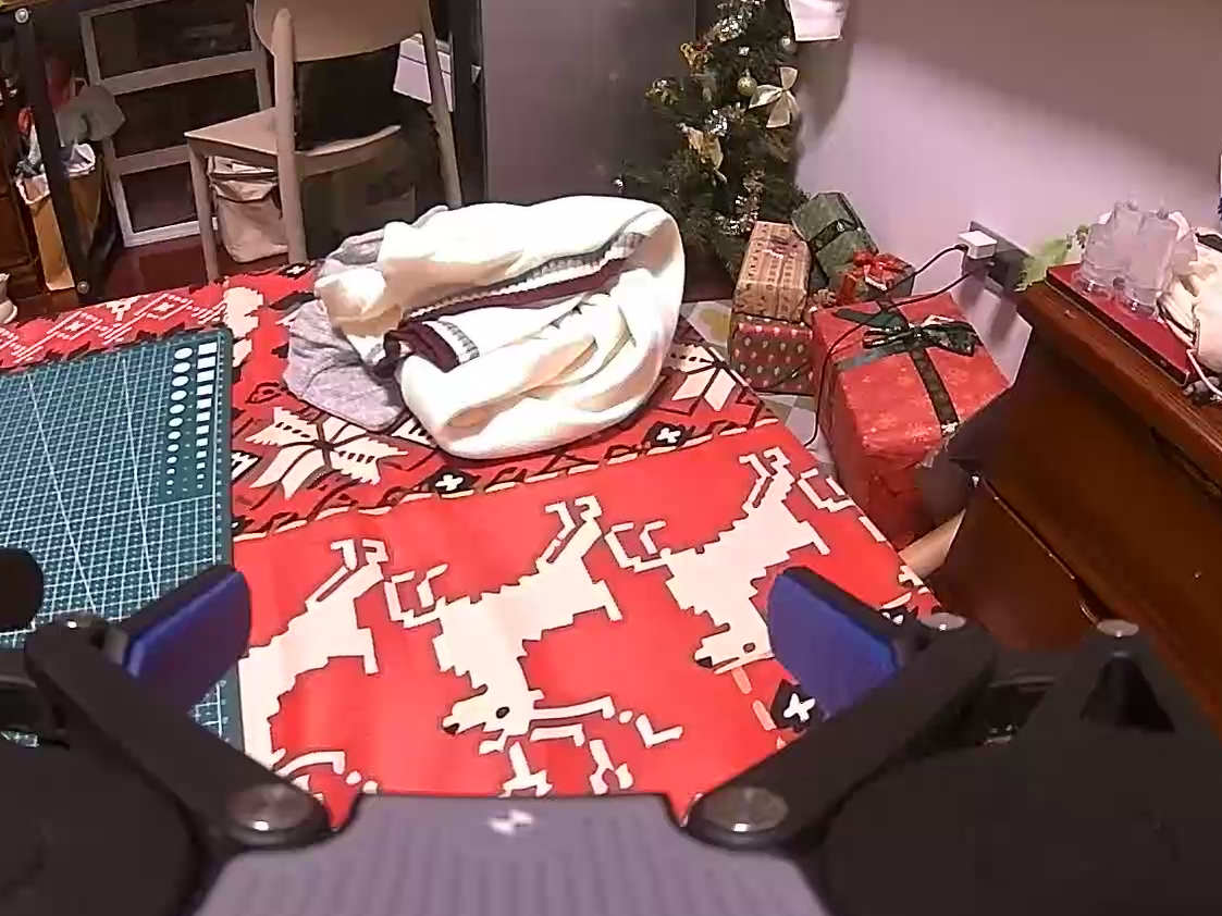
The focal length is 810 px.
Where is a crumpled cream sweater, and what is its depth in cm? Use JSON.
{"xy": [541, 336], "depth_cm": 45.5}
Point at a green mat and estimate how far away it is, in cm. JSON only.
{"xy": [51, 467], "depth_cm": 44.4}
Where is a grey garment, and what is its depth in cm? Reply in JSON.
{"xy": [340, 374], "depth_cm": 49.9}
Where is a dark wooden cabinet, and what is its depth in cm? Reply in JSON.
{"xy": [1172, 489], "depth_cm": 48.5}
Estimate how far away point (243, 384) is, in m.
0.513
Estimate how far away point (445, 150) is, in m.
1.323
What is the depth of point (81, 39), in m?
1.644
